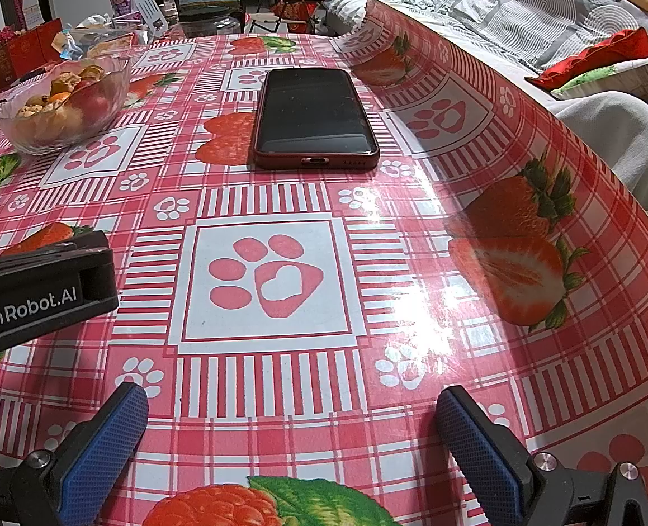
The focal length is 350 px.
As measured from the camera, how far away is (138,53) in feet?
1.214

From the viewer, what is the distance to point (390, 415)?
0.111 metres

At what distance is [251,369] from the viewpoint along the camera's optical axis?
119 mm

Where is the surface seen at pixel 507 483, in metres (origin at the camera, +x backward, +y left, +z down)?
(-0.062, -0.046, 0.051)

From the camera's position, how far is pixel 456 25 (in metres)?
1.284

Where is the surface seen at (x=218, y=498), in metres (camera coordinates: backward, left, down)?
(-0.087, 0.032, 0.075)

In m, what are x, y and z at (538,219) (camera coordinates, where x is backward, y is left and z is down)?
(-0.151, -0.110, -0.024)

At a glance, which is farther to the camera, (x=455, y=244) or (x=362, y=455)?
(x=455, y=244)

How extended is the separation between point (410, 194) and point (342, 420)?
0.129 metres

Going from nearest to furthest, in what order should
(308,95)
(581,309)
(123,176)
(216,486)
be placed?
(216,486) → (581,309) → (123,176) → (308,95)

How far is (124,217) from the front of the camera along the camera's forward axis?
16.4 cm

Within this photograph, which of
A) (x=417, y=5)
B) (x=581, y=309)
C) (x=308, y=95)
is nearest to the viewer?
(x=581, y=309)

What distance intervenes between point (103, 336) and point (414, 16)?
1.665 m

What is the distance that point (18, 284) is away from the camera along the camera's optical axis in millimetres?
63

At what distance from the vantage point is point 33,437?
0.278 ft

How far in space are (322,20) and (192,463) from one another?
279.1 centimetres

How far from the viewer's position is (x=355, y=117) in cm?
22.5

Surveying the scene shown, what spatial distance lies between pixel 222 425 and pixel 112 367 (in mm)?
51

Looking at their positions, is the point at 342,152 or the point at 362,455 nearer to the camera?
the point at 362,455

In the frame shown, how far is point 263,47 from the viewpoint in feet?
1.220

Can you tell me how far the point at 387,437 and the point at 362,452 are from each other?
0.010 metres

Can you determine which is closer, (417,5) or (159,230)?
(159,230)

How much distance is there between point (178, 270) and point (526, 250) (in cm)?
16.6
